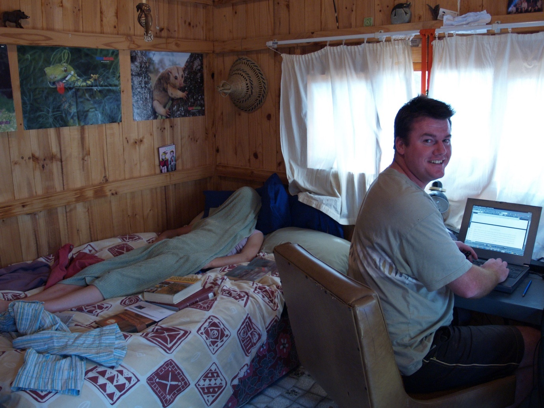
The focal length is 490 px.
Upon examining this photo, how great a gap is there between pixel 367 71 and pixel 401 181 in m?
1.37

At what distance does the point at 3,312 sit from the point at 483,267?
1.94m

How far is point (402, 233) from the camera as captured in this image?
1540 mm

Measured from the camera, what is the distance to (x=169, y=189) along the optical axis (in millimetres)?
3627

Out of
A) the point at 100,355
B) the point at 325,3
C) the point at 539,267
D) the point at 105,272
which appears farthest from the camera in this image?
the point at 325,3

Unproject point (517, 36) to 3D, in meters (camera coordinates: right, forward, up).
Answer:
(1.18, 2.35, 0.81)

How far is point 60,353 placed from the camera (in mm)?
1713

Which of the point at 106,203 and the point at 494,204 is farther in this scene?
the point at 106,203

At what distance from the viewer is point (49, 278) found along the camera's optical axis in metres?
2.57

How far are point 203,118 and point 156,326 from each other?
2.14 m

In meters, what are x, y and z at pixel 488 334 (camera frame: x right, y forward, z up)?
(0.78, 1.75, -0.47)

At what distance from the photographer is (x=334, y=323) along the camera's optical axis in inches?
54.9

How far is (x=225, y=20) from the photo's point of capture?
3619 millimetres

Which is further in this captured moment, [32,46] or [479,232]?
[32,46]

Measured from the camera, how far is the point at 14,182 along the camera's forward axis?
108 inches

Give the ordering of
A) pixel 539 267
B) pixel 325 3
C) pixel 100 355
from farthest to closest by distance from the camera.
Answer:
pixel 325 3
pixel 539 267
pixel 100 355

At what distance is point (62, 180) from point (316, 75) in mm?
1689

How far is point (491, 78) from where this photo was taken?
244cm

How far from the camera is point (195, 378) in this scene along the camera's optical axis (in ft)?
6.31

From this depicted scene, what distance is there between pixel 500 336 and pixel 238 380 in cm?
107

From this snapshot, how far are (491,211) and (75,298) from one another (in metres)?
1.95

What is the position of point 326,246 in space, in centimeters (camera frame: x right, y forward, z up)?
(31, 278, -24)

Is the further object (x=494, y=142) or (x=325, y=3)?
(x=325, y=3)
